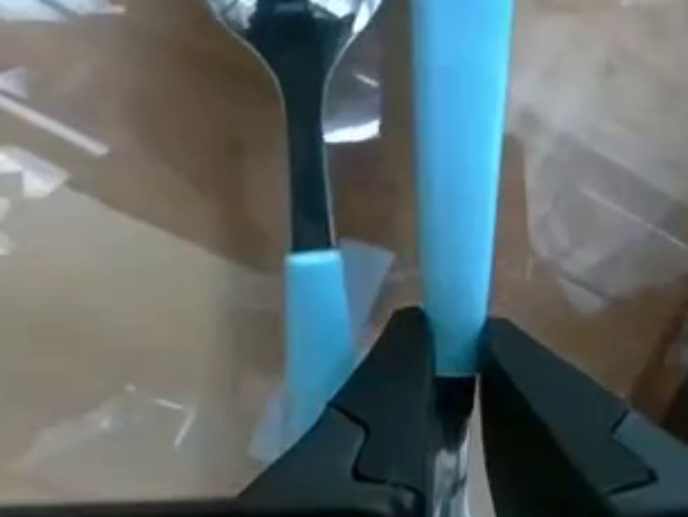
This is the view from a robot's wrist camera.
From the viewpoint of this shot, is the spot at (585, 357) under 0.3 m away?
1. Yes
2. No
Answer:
1
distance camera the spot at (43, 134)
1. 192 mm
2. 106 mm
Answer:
2
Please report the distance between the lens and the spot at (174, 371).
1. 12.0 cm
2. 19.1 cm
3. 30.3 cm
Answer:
1
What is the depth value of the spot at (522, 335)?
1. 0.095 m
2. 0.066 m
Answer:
1
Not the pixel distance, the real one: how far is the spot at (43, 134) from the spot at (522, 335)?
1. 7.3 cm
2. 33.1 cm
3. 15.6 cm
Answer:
1
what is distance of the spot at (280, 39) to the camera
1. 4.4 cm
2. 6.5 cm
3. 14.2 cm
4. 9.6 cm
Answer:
4
